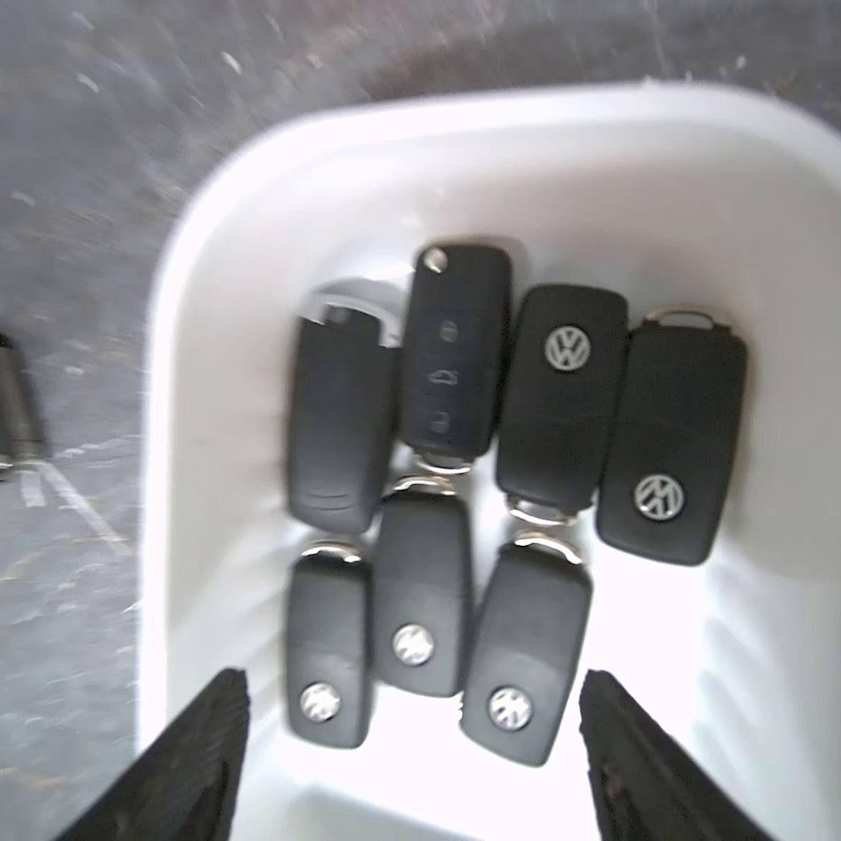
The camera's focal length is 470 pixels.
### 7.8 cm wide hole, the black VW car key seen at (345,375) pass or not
yes

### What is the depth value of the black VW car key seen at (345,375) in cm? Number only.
15.8

